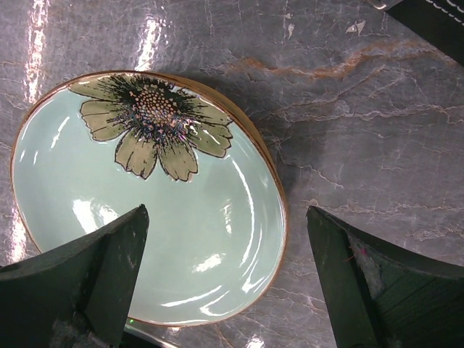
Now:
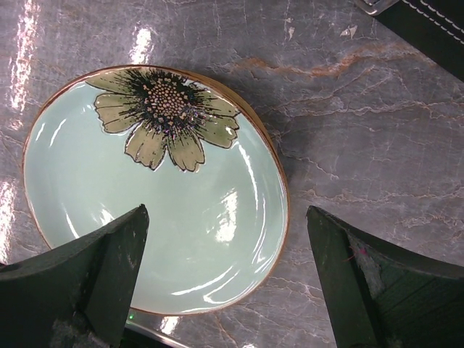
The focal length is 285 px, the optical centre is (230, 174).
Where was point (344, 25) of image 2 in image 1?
[350, 21]
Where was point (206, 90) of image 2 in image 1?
[195, 97]
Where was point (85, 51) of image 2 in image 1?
[71, 53]
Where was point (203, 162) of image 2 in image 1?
[196, 171]
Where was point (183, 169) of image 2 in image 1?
[175, 178]
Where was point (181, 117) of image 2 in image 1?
[171, 124]
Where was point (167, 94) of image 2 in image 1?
[155, 101]
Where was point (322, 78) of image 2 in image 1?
[326, 80]
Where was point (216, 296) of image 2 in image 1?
[213, 308]
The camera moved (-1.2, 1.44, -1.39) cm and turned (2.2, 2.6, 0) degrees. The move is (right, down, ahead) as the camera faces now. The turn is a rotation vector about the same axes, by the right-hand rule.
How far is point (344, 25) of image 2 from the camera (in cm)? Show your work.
Match in image 1: (350, 21)
Lens distortion: small
Without the rotation = (350, 21) rotated by (-2.2, -2.6, 0) degrees = (333, 37)
Disparity in y = 37 − 25 = 12 px
Pixels from centre = 37 − 174 = -137 px
Depth = (focal length × move down − pixels from centre × move ahead) / disparity = (285 × 1.44 − (-137) × (-1.39)) / 12 = (410.4 − 190.43) / 12 = 219.97 / 12 = 18.3 cm
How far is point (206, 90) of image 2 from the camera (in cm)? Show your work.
Match in image 1: (195, 97)
Lens distortion: small
Without the rotation = (195, 97) rotated by (-2.2, -2.6, 0) degrees = (182, 108)
Disparity in x = 182 − 206 = -24 px
Pixels from centre = 182 − 230 = -48 px
Depth = (focal length × move right − pixels from centre × move ahead) / disparity = (285 × (-1.2) − (-48) × (-1.39)) / (-24) = (-342 − 66.72) / (-24) = -408.72 / (-24) = 17.0 cm
